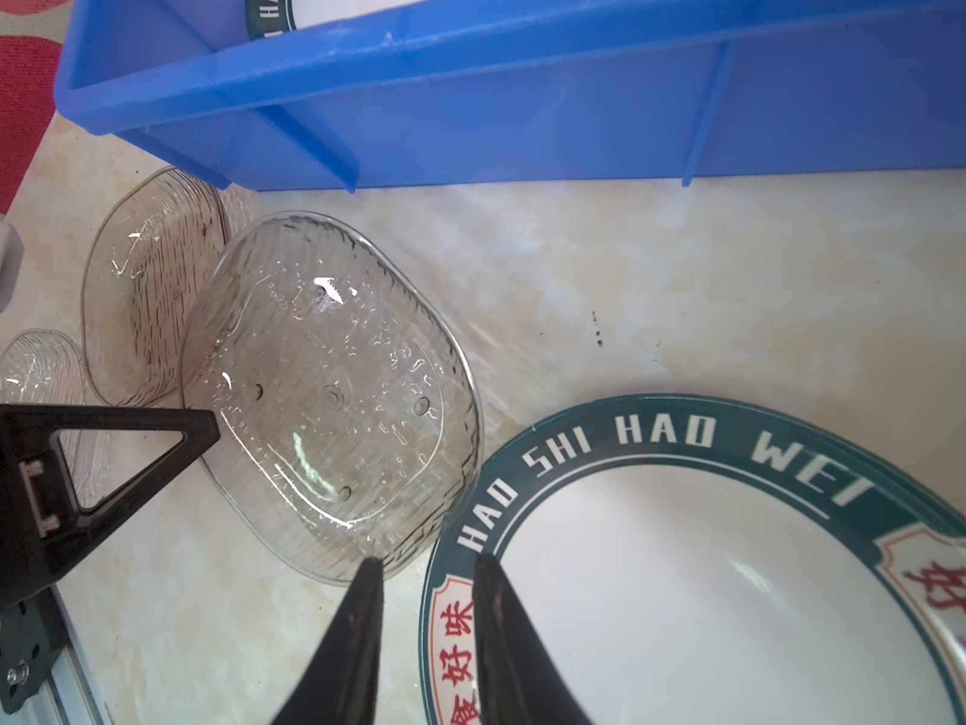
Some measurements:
Is the gripper to the right or left of the lettered plate located at (740, 572) in the image? left
which way to slide the blue plastic bin located at (804, 107) so it lines up with the gripper, left or right in the photo? left
Does the gripper overshoot the blue plastic bin located at (804, 107) with its fingertips when it advances 4 centimeters in its pointing direction? Reply YES or NO. NO
As seen in this image, should the gripper go down or up to get clear of the blue plastic bin located at (804, 107)? down
in the picture, is the lettered plate located at (740, 572) down or up relative to the blue plastic bin located at (804, 107)? down
